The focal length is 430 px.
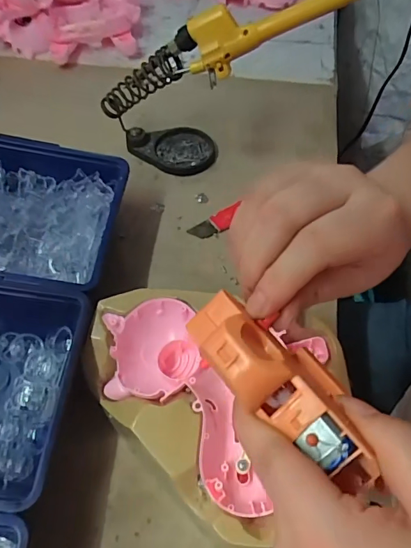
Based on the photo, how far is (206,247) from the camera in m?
0.405

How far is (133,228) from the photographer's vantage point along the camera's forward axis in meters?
0.418

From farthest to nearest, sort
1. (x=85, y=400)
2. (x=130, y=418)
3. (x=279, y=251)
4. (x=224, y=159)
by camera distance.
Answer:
(x=224, y=159) > (x=85, y=400) > (x=130, y=418) > (x=279, y=251)

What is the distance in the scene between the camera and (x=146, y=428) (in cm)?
26.1

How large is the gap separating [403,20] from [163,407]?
0.761 meters

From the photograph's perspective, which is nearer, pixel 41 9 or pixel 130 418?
pixel 130 418

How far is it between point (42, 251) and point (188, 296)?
14.8cm

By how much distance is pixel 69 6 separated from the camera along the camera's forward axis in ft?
1.917

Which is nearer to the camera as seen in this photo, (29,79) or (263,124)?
(263,124)

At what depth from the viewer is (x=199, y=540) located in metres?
0.267

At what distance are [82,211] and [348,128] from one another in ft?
2.071

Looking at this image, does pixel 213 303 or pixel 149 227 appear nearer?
pixel 213 303

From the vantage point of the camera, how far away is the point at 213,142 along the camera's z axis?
0.478m

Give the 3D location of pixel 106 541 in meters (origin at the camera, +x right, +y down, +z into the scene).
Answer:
(-0.064, 0.175, 0.271)

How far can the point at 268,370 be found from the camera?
0.499 ft

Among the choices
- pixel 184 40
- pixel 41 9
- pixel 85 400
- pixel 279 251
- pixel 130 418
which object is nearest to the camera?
pixel 279 251

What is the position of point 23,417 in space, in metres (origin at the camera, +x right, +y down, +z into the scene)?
(-0.131, 0.104, 0.306)

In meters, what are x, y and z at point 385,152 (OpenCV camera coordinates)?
(0.372, -0.248, 0.889)

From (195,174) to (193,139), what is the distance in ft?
0.165

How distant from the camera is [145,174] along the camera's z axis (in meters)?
0.459

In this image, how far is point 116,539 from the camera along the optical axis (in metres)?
0.271

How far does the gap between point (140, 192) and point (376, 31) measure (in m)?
0.556

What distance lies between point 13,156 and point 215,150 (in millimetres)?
203
